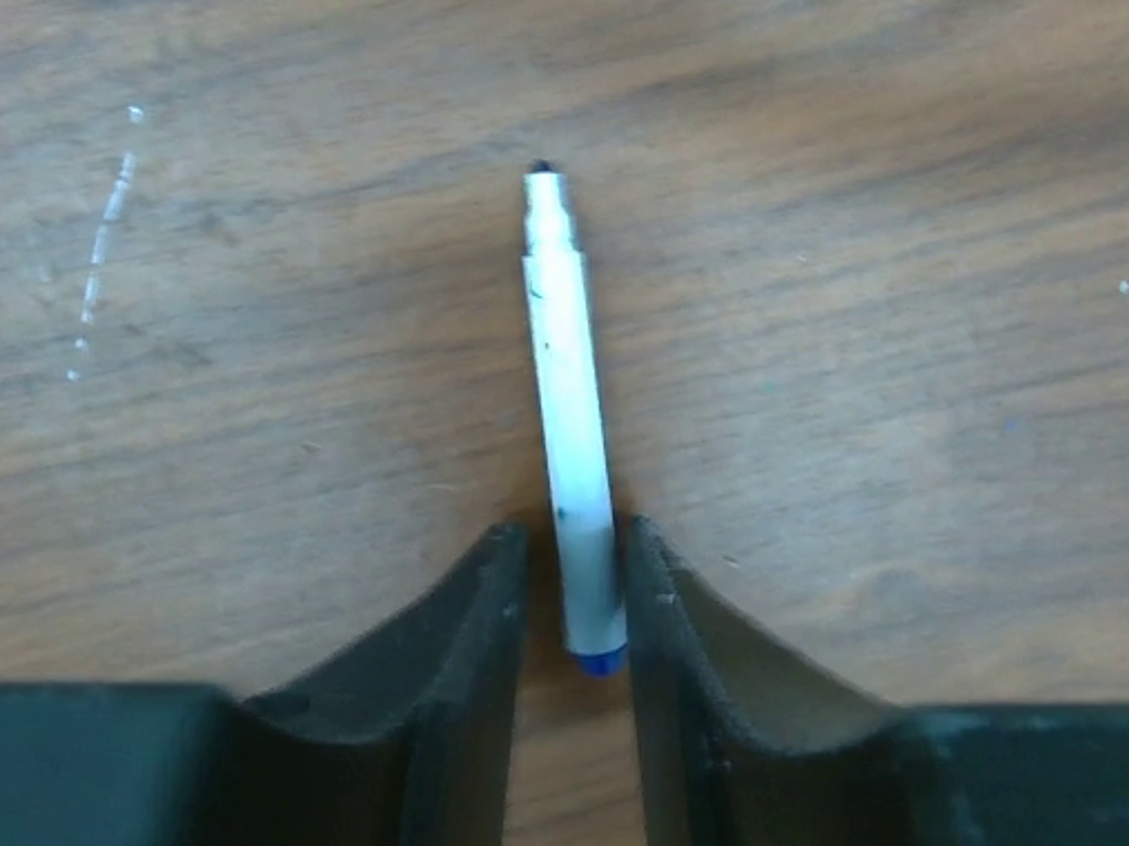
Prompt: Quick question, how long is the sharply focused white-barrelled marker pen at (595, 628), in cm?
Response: It's about 8.6 centimeters long.

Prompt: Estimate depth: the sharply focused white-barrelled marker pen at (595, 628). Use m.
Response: Close to 0.148 meters.

